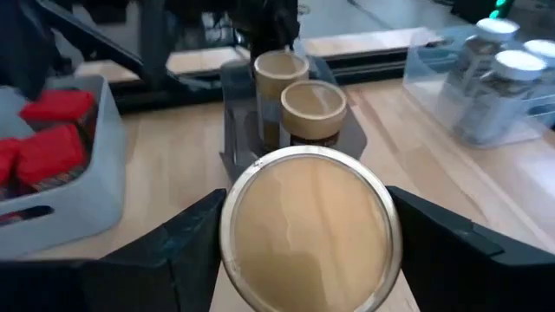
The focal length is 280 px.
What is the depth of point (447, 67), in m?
0.44
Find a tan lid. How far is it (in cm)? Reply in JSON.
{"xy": [310, 234], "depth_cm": 8.8}
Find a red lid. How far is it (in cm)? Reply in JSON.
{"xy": [50, 151], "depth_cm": 25.9}
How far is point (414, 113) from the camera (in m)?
0.43
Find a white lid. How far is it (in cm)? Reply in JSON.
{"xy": [517, 65], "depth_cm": 31.2}
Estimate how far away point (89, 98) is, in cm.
33.0
